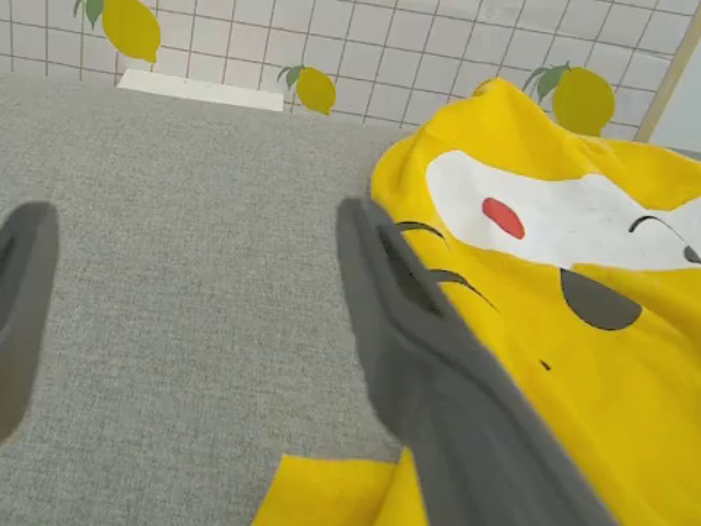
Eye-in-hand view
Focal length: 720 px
From the camera's point of view, is the point at column 294, row 260 or the point at column 332, row 490 farther away?
The point at column 294, row 260, it's more distant.
i need the depth for the point at column 313, row 47
924mm.
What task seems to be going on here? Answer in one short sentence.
A gripper seems to be handling a piece of yellow fabric, perhaps to fold or move it.
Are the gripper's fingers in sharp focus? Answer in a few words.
No, they look blurry.
What is the Euclidean distance between the point at column 294, row 260 and the garment at pixel column 697, row 403?
151mm
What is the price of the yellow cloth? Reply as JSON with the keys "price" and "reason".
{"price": null, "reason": "The photo can't show what the cloth costs."}
